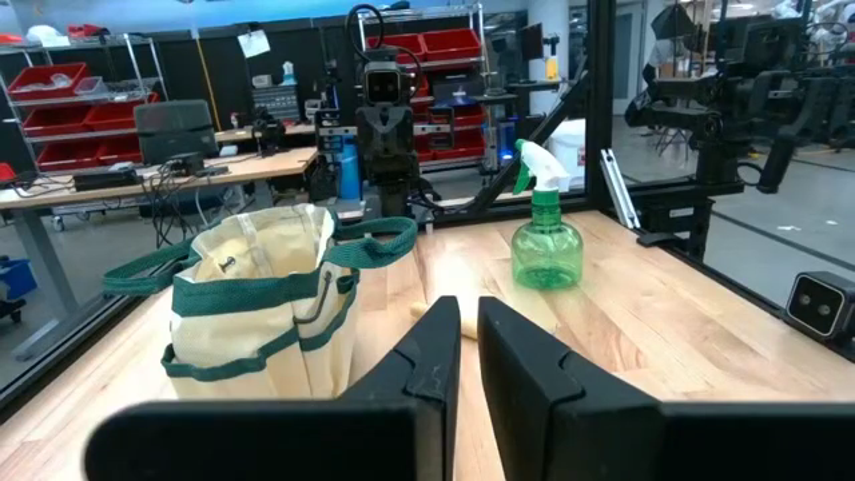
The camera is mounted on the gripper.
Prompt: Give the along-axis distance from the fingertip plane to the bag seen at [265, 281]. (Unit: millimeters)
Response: 138 mm

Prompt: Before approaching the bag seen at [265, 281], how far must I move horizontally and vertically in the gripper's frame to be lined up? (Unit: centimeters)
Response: 11.0 cm to the left, 5.3 cm down

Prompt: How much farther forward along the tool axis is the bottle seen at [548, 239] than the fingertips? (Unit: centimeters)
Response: 37.5 cm

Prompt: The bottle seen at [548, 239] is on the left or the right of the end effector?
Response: right

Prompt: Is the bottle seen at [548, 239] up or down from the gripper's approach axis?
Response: down

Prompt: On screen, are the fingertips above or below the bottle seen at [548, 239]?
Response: below

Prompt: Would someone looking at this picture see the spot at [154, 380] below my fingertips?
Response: yes

